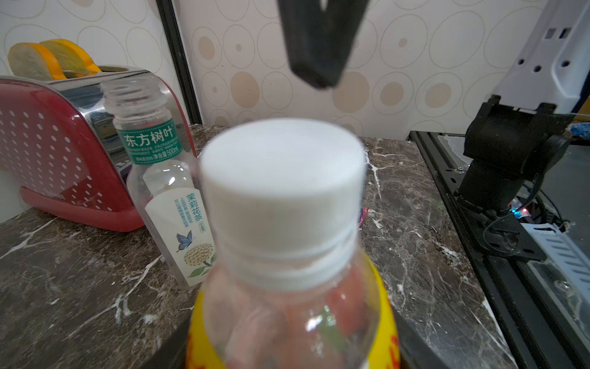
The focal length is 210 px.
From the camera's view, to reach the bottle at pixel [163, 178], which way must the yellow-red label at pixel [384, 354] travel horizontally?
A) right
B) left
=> B
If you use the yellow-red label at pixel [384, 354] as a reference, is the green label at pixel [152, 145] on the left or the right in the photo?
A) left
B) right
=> A
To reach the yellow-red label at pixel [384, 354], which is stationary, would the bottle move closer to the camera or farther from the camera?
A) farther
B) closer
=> B
